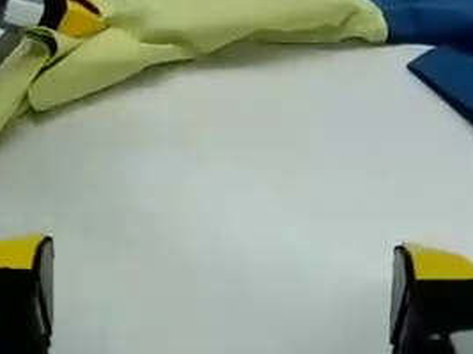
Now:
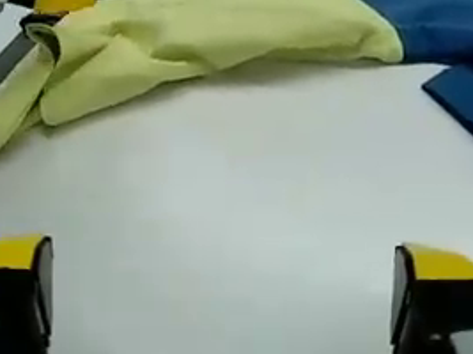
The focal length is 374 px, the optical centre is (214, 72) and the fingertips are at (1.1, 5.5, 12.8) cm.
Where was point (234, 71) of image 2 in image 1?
[219, 54]
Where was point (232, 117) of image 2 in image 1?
[219, 99]
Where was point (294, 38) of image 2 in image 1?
[279, 20]
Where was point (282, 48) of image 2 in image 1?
[264, 29]
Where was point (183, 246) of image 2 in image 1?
[173, 231]
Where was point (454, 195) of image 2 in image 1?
[441, 175]
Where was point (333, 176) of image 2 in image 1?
[320, 156]
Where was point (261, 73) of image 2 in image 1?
[245, 55]
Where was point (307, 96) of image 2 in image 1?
[293, 78]
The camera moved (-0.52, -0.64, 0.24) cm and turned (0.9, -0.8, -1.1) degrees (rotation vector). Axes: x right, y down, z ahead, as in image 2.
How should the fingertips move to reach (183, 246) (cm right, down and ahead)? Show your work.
Match in image 1: (173, 231)
Lens distortion: too large to triangulate
Depth by eye ≈ 16.0 cm
Right of the camera ≈ -1.4 cm
Down from the camera ≈ 8.1 cm
From the fingertips = (right, down, depth) - fingertips = (-1.4, 8.1, 16.0) - (1.1, 5.5, 12.8) = (-2.5, 2.6, 3.2) cm
Between the fingers? no
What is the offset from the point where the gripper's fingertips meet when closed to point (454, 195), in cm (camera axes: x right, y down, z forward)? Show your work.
Match in image 1: (441, 175)
Lens distortion: too large to triangulate
Depth by eye ≈ 14.2 cm
Right of the camera ≈ 11.2 cm
Down from the camera ≈ 5.8 cm
From the fingertips = (right, down, depth) - fingertips = (11.2, 5.8, 14.2) - (1.1, 5.5, 12.8) = (10.1, 0.3, 1.4) cm
Between the fingers? no
